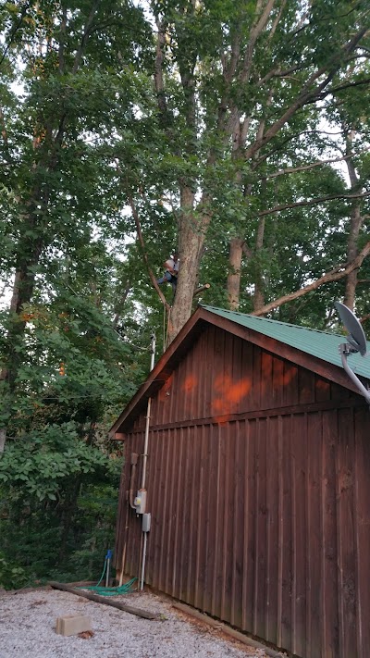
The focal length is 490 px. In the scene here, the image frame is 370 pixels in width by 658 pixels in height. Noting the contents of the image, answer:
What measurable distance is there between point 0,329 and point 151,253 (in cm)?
578

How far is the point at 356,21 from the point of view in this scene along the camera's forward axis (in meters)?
13.1

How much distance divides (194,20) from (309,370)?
9499 mm

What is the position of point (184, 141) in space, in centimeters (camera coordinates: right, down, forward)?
(-1, -452, 1170)

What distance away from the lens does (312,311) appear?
2091 cm

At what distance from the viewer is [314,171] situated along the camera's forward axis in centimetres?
1938

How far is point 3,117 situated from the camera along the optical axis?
15359mm

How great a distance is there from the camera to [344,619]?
4.89 meters

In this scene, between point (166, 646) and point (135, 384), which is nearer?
point (166, 646)

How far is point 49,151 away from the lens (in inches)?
471

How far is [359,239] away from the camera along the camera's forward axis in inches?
755

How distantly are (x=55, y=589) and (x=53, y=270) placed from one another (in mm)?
6687

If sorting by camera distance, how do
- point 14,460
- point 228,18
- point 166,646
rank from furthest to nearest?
point 228,18, point 14,460, point 166,646

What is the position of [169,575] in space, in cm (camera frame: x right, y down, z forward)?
(-25, 401, 793)

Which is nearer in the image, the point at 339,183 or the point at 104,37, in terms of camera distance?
the point at 104,37

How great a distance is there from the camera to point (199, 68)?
1666 centimetres

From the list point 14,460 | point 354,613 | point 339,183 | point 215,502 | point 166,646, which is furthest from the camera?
point 339,183

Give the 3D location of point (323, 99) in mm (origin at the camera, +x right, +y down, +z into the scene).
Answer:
(4370, -7249, 15375)

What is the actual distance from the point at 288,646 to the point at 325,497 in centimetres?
173

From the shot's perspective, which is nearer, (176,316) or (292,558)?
(292,558)

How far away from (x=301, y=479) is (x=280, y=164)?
16.8 meters

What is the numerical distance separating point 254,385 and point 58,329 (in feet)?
17.4

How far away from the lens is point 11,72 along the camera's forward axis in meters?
15.8
